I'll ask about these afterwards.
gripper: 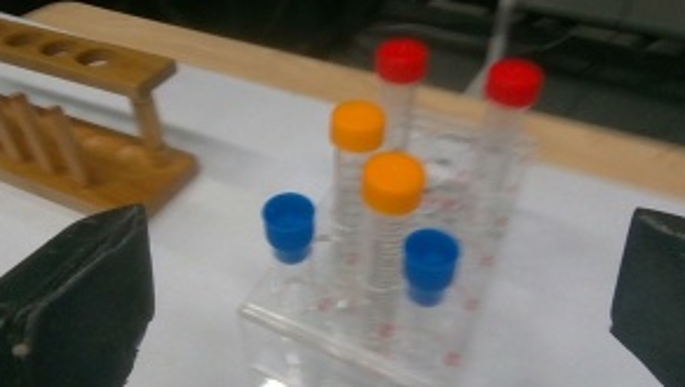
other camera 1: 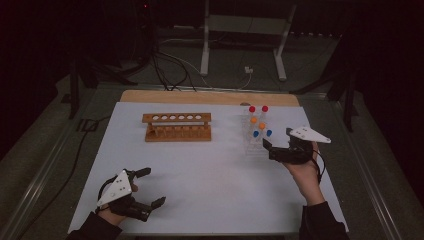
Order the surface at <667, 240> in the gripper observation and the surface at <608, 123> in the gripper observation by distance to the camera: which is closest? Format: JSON {"value": "surface at <667, 240> in the gripper observation"}
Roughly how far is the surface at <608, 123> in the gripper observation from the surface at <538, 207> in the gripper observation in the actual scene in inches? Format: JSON {"value_in": 53.0}
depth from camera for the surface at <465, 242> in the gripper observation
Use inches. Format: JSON {"value_in": 8.4}
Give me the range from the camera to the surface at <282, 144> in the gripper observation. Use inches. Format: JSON {"value_in": 14.9}
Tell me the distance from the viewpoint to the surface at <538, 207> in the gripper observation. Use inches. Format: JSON {"value_in": 13.1}
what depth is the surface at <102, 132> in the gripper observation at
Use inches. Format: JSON {"value_in": 14.2}
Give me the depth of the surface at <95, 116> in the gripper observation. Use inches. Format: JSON {"value_in": 16.0}
